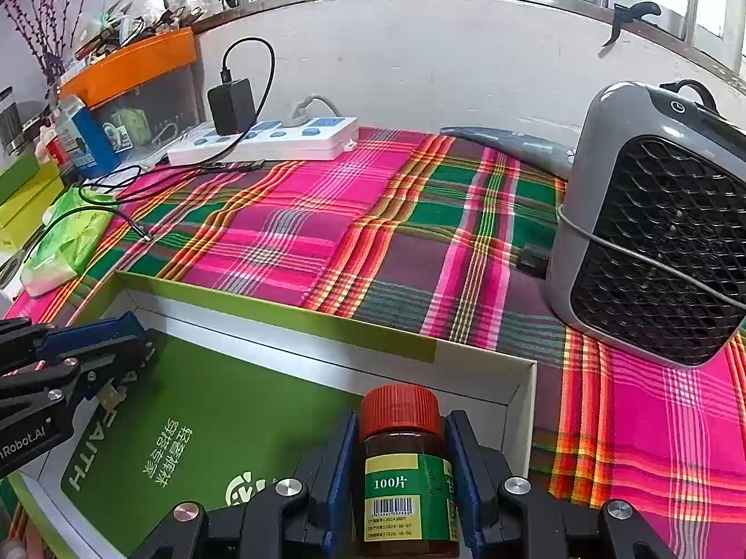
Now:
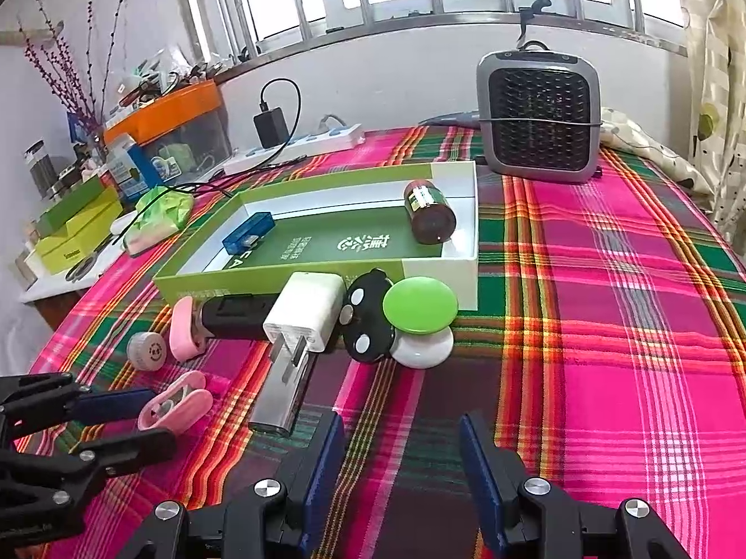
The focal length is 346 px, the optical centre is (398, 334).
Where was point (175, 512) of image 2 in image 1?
on the gripper
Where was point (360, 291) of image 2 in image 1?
out of view
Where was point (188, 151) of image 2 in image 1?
[142, 119]
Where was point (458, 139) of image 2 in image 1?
[496, 181]
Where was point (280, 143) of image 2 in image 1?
[238, 133]
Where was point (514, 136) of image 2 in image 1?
[621, 283]
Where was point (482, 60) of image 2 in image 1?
[610, 92]
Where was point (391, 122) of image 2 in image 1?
[406, 113]
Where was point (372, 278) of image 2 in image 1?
out of view
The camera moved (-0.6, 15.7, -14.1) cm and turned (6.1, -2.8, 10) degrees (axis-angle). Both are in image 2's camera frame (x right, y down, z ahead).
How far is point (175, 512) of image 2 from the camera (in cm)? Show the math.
In image 1: it moves with the camera, so can't triangulate
Depth by eye ≈ 6.2 cm
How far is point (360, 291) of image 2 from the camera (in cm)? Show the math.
In image 1: out of view, so can't triangulate
Depth by eye ≈ 17.9 cm
